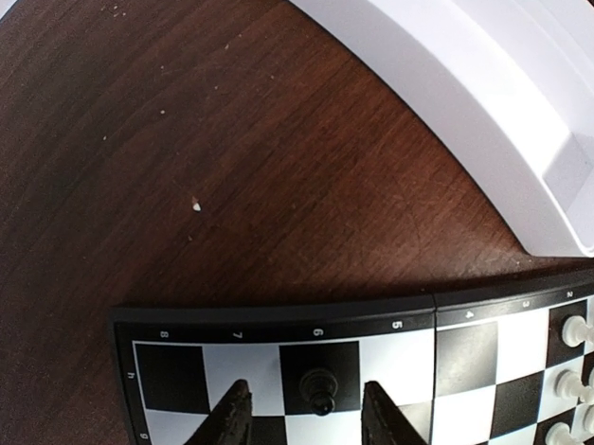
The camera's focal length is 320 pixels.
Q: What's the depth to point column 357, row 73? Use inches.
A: 5.7 inches
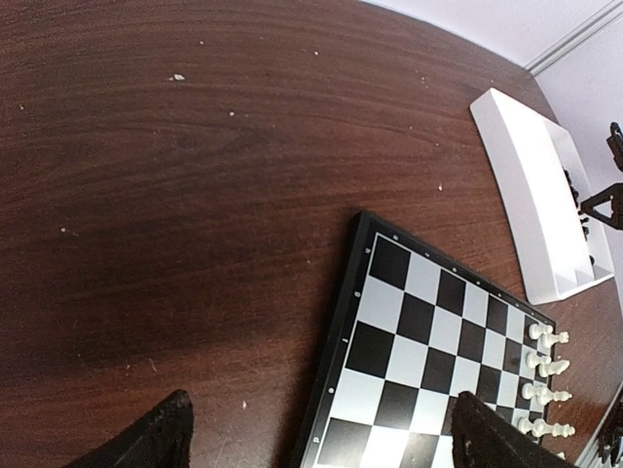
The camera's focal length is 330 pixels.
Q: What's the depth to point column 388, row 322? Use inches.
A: 8.4 inches
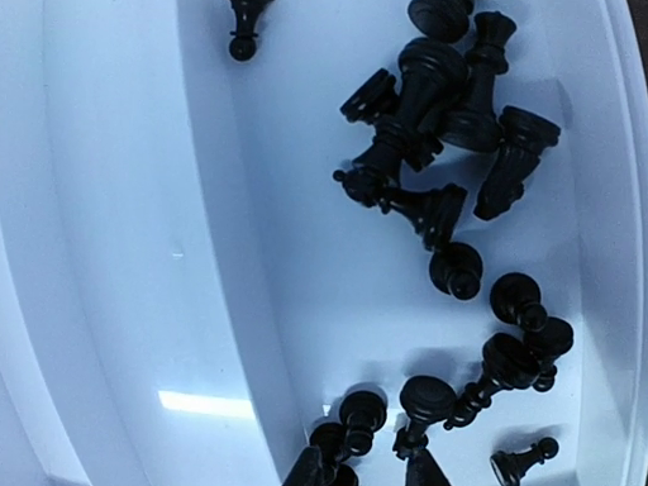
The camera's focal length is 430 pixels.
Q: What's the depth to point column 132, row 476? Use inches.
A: 6.0 inches
